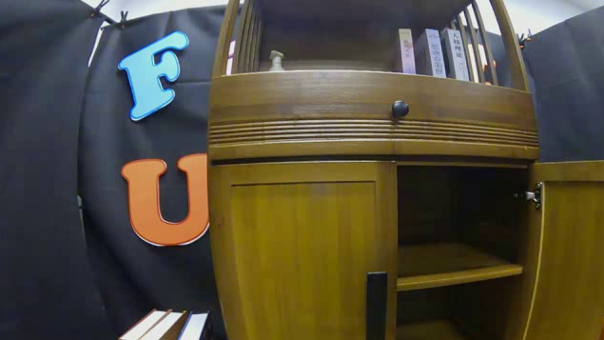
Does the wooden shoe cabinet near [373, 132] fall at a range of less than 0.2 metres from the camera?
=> no
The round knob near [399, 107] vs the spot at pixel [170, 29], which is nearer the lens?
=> round knob near [399, 107]
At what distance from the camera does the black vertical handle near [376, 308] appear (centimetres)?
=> 39.6
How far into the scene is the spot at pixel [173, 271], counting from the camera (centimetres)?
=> 81.4
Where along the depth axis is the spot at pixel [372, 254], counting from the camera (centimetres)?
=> 41.1
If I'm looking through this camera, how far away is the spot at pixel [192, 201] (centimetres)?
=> 84.1
